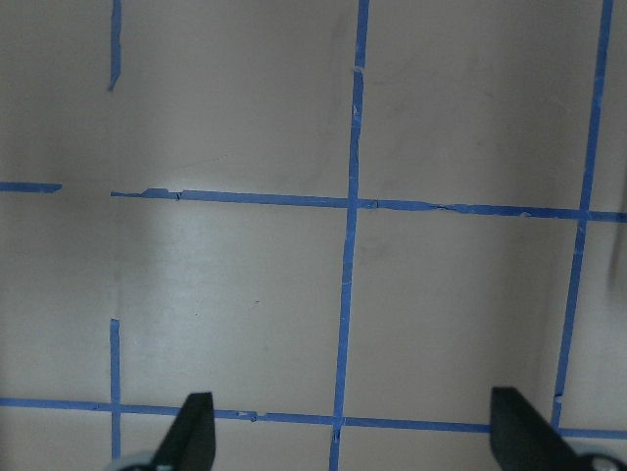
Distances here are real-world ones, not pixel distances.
The distance from the point at (490,288) to the point at (317,326) is 18.7 cm.
In this image, the depth of the point at (490,288) is roughly 48.1 cm.
Going straight from the point at (196,375) to the point at (174,194) covers 19.7 cm.
The point at (506,455) lies at roughly 13.3 cm from the camera.
From the viewpoint of this photo, the point at (196,375) is 49.8 cm away.
The point at (421,248) has a depth from the camera of 47.6 cm.
The range from the camera to the point at (474,109) is 45.7 cm.
